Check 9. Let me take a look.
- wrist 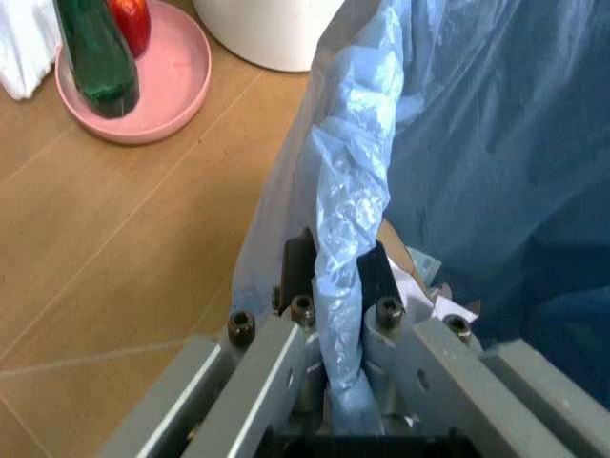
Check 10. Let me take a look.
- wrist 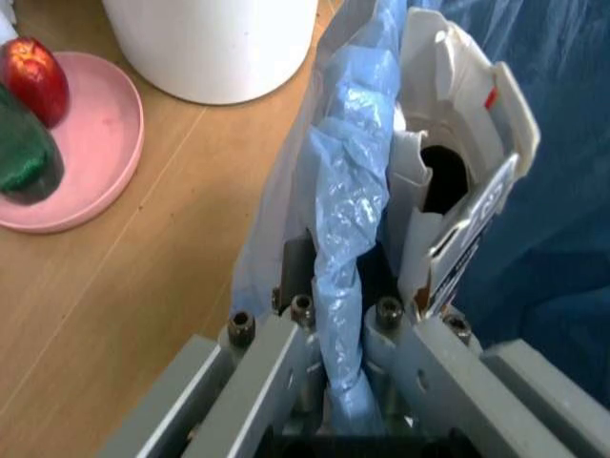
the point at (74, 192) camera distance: 0.38 meters.
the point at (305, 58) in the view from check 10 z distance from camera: 0.51 meters.
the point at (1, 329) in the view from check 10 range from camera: 0.33 meters.
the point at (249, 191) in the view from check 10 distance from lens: 0.44 meters.
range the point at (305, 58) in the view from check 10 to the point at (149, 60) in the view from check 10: 0.24 meters.
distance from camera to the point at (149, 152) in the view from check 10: 0.43 meters.
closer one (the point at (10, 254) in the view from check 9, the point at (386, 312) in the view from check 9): The point at (386, 312) in the view from check 9.
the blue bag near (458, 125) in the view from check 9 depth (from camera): 0.20 meters.
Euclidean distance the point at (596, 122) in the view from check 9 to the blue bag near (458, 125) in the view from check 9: 0.07 meters.
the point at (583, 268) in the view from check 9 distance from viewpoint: 0.19 meters.
